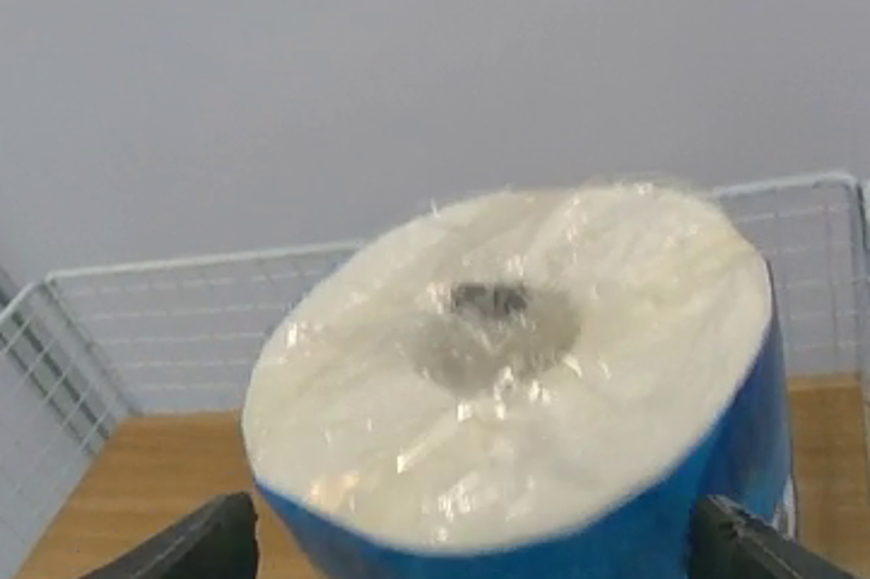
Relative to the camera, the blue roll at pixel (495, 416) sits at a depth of 172 mm.
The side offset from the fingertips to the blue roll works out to 5 mm to the right.
